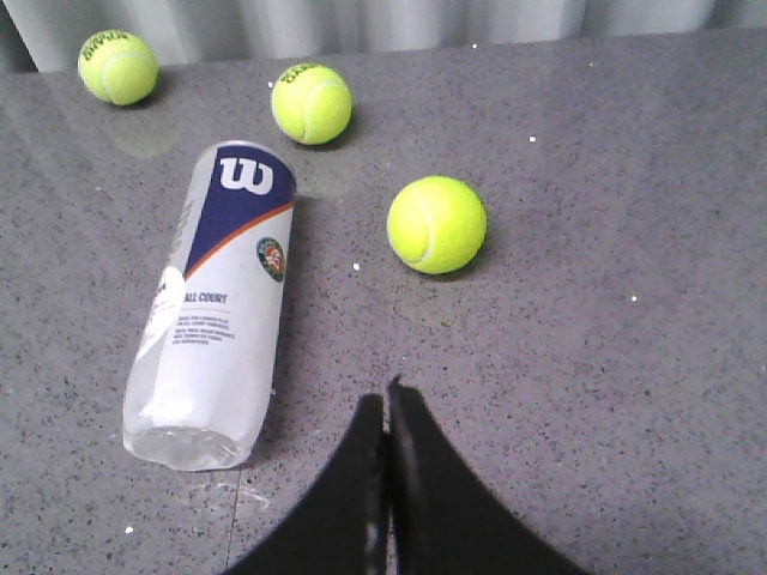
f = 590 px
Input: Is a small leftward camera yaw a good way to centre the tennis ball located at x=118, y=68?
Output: yes
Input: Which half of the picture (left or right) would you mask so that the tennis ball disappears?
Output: left
